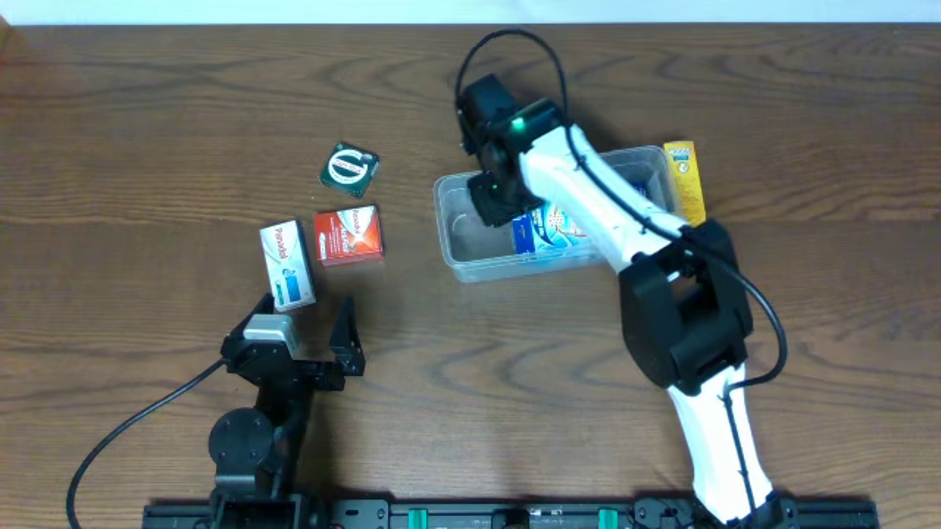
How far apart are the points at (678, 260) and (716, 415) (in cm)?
14.9
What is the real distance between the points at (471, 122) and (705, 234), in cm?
32.1
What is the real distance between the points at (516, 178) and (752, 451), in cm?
34.9
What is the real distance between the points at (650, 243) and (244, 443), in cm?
38.9
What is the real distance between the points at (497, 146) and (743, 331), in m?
0.287
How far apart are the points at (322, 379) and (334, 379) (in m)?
0.012
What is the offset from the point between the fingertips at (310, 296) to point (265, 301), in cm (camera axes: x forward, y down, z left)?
-0.9, 0.6, 4.9
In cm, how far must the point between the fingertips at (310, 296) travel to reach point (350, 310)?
5.4
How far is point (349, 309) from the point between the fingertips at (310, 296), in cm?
5.6
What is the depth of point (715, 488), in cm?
65.6
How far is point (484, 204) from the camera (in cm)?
83.6
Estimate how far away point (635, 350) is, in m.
0.592
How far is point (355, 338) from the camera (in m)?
0.744
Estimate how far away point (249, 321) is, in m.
0.725
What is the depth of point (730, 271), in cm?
54.0
